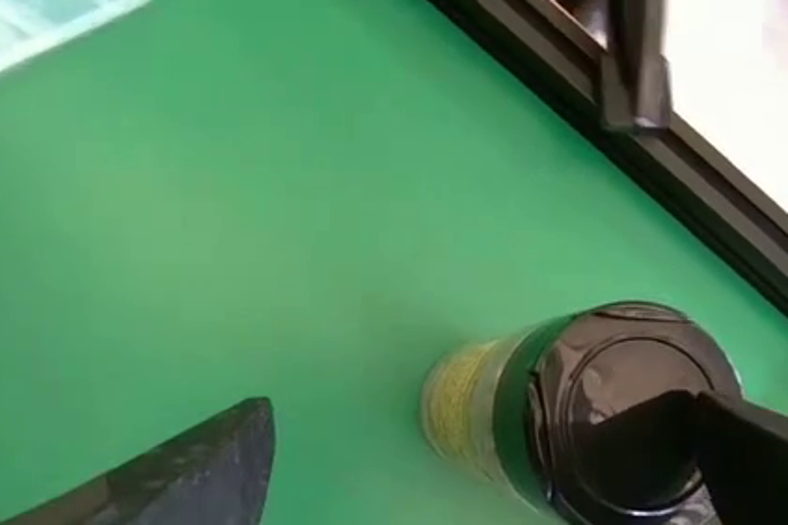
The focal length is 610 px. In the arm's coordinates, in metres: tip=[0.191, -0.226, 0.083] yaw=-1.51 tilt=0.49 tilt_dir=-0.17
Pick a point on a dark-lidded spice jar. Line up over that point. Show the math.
Dark-lidded spice jar: pixel (533, 393)
Spot straight below the gripper: (430, 418)
Gap right in the image ≈ 0.010 m
Gap up in the image ≈ 0.006 m
Image right, in the arm's axes = (cos(yaw), sin(yaw)) = (cos(-1.51), sin(-1.51)) = (0.061, -0.998)
Image up, in the arm's axes = (-sin(yaw), cos(yaw)) = (0.998, 0.061)
Move = gap right × image right + gap up × image up = 0.010 × (0.061, -0.998) + 0.006 × (0.998, 0.061) = (0.007, -0.010) m
Target = tip + move = (0.191, -0.226) + (0.007, -0.010) = (0.198, -0.236) m
Distance to move = √(0.007² + (-0.010)²) = 0.012 m
Lined up already (within 0.02 m)? 0.012 < 0.02, so yes
